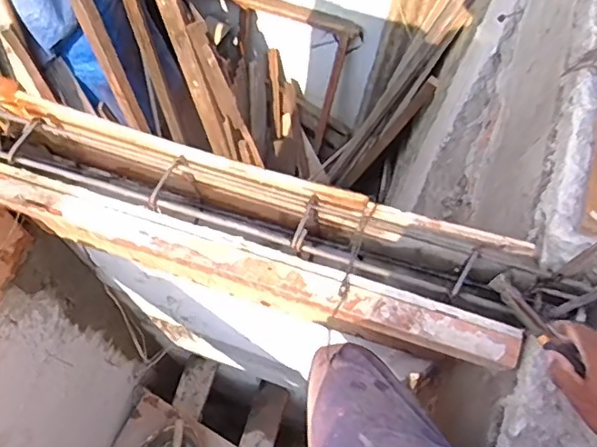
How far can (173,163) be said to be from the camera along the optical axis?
2.553 ft

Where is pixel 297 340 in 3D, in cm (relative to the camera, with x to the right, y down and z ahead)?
(-0.6, 30.6, 145.4)

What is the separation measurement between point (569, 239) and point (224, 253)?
1.410 ft

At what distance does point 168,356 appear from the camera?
2259 millimetres

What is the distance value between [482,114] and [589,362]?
106.0 centimetres

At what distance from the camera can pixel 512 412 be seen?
66.4 centimetres

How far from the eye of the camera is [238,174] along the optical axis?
0.772 metres

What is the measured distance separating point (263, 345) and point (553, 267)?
0.867 meters

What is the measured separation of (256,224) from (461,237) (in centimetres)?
30.5

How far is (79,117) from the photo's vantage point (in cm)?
79.1

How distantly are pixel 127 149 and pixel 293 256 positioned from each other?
0.297m

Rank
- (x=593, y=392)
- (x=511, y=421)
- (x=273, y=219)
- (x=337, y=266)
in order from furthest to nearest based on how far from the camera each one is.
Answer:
1. (x=273, y=219)
2. (x=337, y=266)
3. (x=511, y=421)
4. (x=593, y=392)

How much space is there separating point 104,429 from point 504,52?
1815mm

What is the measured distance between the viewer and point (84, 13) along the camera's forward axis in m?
2.636

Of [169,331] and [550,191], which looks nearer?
[550,191]

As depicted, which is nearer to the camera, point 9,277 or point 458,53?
point 9,277

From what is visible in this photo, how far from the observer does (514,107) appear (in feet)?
3.549

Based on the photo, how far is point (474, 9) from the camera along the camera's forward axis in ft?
8.459

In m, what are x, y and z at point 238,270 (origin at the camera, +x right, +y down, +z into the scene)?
(-0.078, 0.060, 0.706)

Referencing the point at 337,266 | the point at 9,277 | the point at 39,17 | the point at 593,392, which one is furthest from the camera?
the point at 39,17

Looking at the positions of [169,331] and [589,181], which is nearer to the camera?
[589,181]

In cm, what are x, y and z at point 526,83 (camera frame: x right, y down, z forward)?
(39.6, -24.4, 106.0)

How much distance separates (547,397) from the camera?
65.6cm
